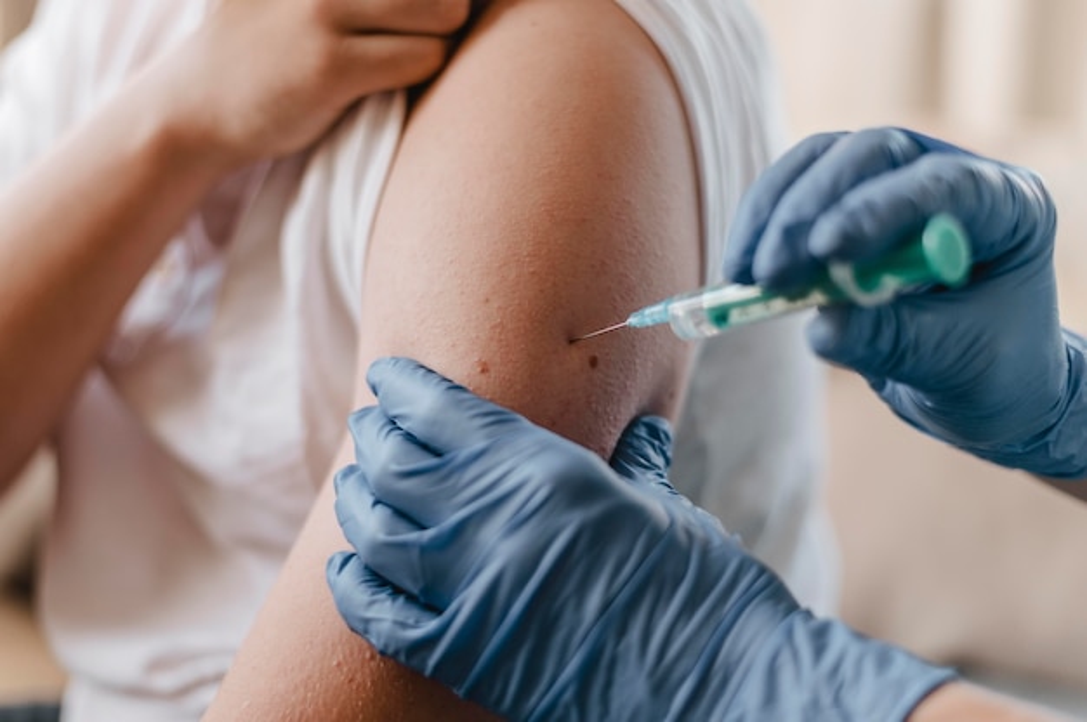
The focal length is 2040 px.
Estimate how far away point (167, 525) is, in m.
0.878
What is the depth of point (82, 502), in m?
0.890
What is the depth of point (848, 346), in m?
0.660
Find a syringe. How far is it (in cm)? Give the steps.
Position in the image: (825, 290)
Endpoints: (575, 339), (968, 252)
Apparent span = √((968 - 575)² + (339 - 252)²) = 403 px
Actual span ≈ 12.0 cm
Depth = focal length · actual span / apparent span = 2040 · 12.0 / 403 = 60.7 cm
